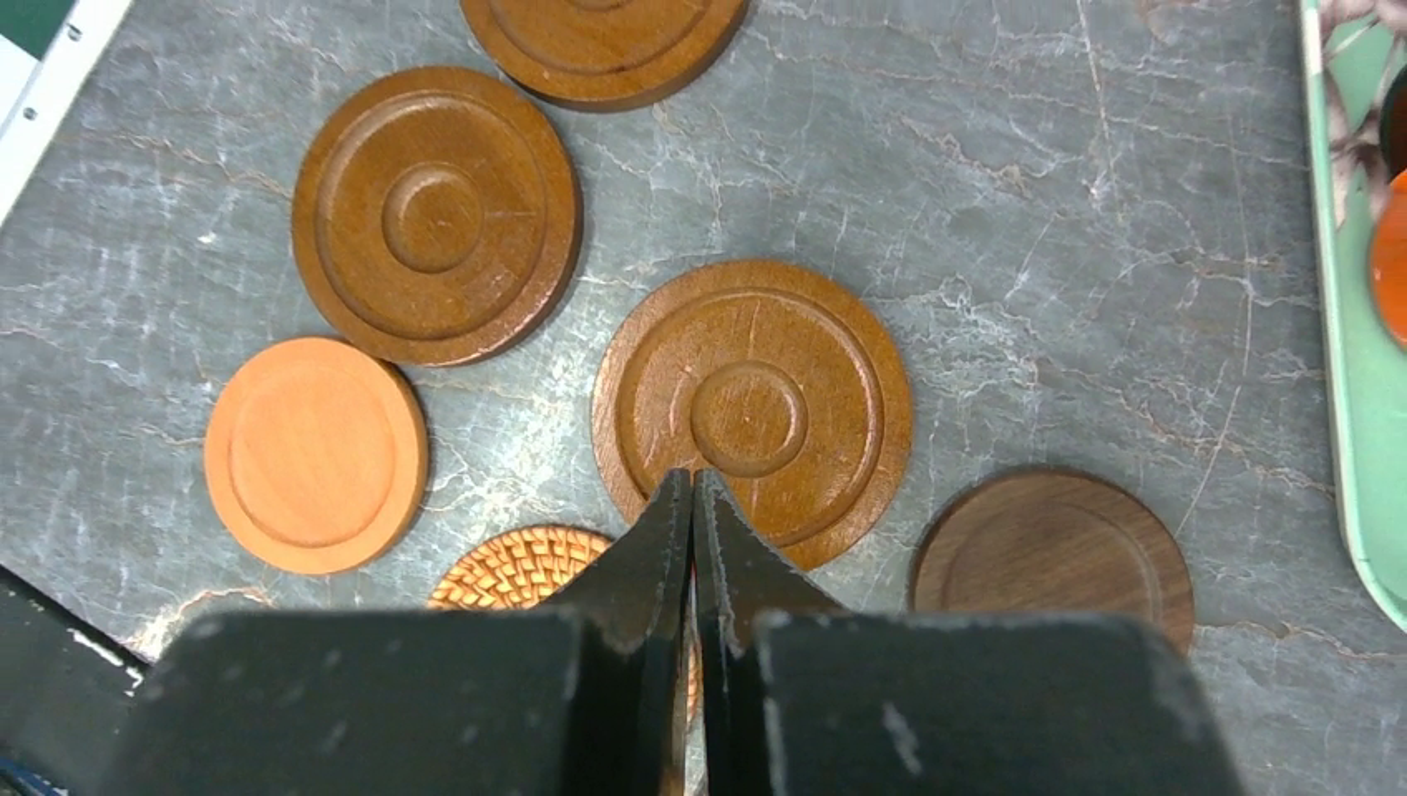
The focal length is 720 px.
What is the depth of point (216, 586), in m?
0.28
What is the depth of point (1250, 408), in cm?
23.5
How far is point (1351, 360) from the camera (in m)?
0.23
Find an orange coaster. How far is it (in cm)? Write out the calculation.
Position in the image: (314, 435)
Edge pixels: (264, 560), (365, 357)
Size in the image = sqrt((365 - 264)^2 + (560 - 357)^2) = 227 px
Actual size: about 8.8 cm
Distance = focal length * actual size / size in the image = 720 * 8.8 / 227 = 27.9 cm
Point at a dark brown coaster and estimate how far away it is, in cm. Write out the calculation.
Position in the image: (437, 198)
Edge pixels: (437, 67), (437, 364)
Size in the image = 364 - 67 = 297 px
Actual size: about 10.8 cm
Distance = focal length * actual size / size in the image = 720 * 10.8 / 297 = 26.2 cm
